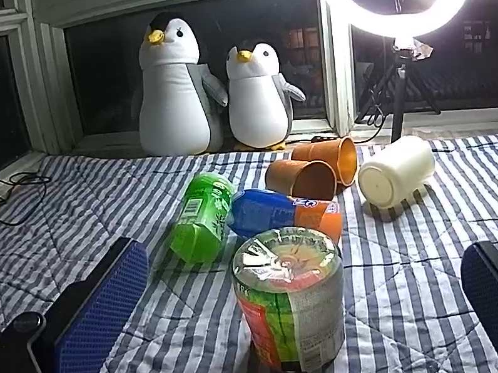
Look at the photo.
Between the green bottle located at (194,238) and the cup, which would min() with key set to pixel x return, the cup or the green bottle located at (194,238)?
the green bottle
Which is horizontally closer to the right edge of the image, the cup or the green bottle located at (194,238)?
the cup
